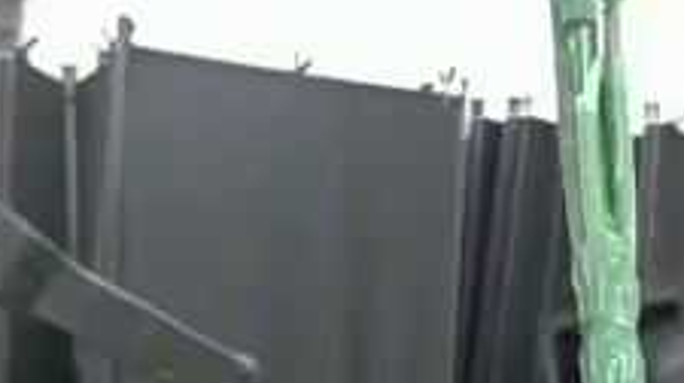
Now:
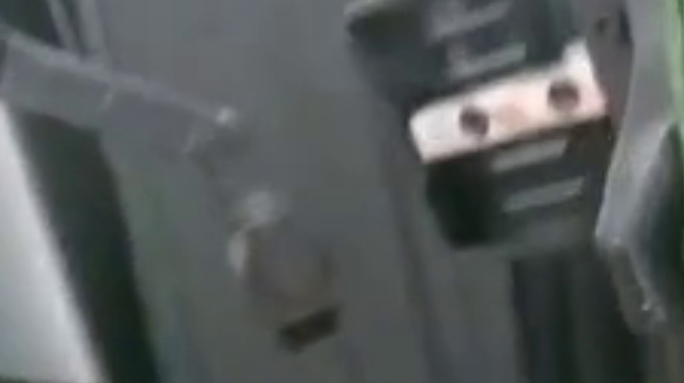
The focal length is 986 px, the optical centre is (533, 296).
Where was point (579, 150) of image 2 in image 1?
out of view
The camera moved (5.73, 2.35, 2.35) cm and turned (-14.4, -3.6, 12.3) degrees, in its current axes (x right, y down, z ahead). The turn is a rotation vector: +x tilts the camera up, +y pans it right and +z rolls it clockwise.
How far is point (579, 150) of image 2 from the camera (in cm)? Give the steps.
In image 1: out of view, so can't triangulate
Estimated depth ≈ 19.1 cm
